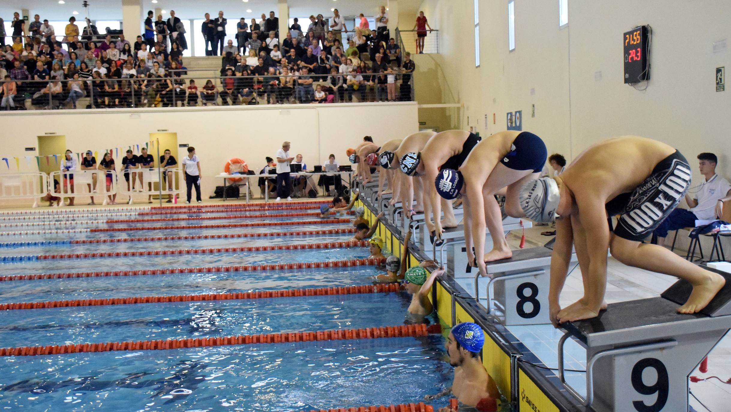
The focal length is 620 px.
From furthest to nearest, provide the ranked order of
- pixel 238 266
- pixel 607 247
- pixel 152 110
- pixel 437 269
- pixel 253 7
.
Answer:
pixel 253 7 > pixel 152 110 > pixel 238 266 > pixel 437 269 > pixel 607 247

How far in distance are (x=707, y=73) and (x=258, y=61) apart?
13.7 meters

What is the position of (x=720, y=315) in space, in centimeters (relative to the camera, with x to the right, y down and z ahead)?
(133, 41, 232)

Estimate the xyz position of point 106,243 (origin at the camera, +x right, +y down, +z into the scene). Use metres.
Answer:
(-4.19, 0.60, 10.04)

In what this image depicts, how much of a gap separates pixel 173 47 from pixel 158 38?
608mm

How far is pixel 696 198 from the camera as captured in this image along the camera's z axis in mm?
6113

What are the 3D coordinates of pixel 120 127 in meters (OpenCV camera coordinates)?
(-6.55, -2.11, 16.62)

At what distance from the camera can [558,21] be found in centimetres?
973

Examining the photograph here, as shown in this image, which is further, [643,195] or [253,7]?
[253,7]

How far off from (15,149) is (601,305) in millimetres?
17279

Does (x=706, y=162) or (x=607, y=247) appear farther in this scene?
(x=706, y=162)

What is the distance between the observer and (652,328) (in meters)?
2.32

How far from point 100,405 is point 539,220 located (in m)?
2.80

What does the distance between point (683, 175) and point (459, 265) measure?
276 centimetres

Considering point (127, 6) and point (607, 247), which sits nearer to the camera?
point (607, 247)

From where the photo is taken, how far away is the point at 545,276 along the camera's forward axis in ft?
12.7

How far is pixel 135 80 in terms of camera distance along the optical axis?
16.9 metres

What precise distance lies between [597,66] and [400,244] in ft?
12.2

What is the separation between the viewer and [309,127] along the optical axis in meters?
17.2

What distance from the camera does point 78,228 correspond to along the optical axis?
462 inches

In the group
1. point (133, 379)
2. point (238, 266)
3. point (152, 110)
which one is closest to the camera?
point (133, 379)

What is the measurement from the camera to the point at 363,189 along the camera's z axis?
12.6m

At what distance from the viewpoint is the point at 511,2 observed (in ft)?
40.1
